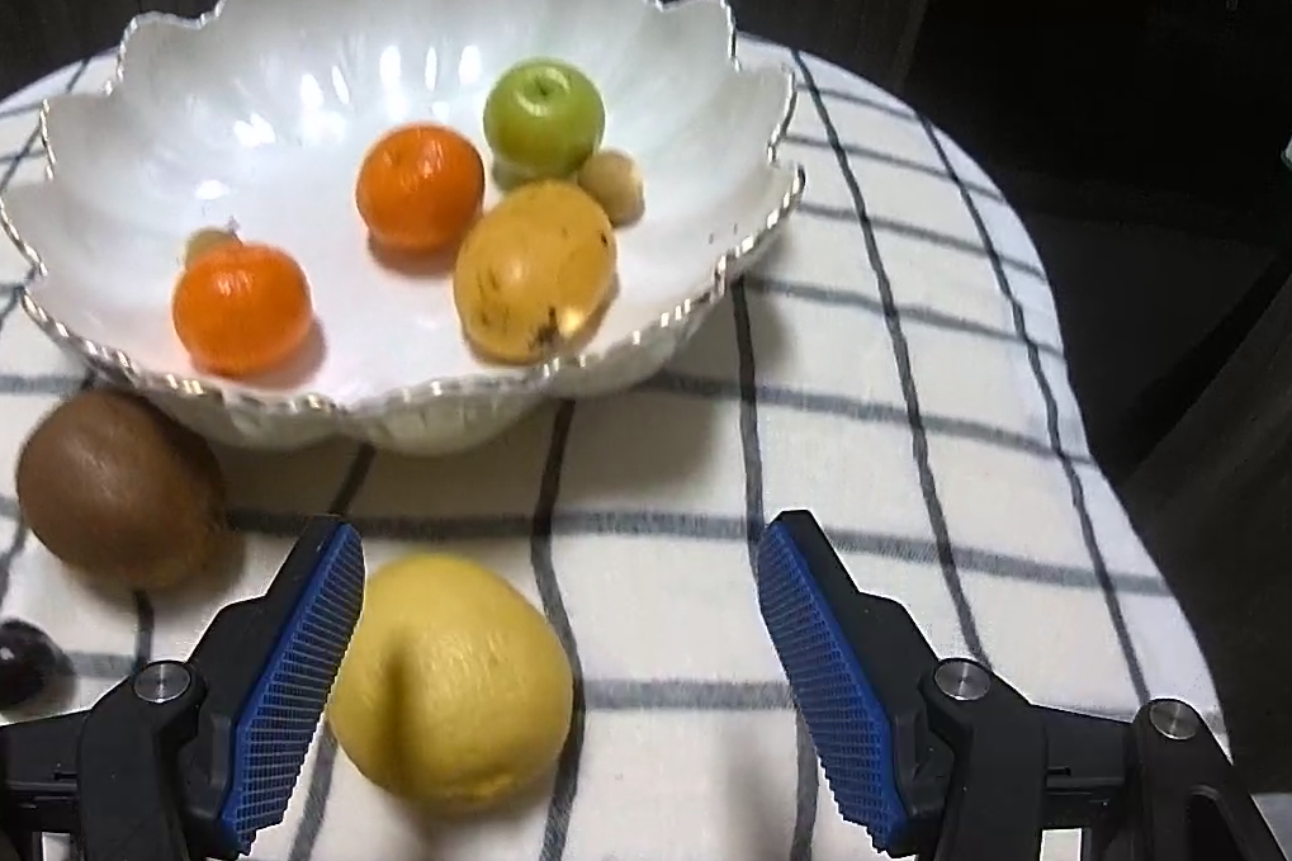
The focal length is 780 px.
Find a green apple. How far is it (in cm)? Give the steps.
Position in the image: (543, 113)
Endpoints: (483, 118), (604, 118)
Apparent span = 604 - 483 = 121 px
Physical span ≈ 4.6 cm
Distance from the camera = focal length * physical span / apparent span = 780 * 4.6 / 121 = 29.7 cm
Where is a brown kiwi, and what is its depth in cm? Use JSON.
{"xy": [119, 491], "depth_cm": 17.5}
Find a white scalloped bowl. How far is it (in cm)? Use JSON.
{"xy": [246, 113], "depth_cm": 33.2}
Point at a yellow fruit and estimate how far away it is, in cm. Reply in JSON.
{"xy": [452, 703], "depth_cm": 13.9}
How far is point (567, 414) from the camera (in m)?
0.25
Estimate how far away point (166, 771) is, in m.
0.06
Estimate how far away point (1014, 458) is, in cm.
23.8
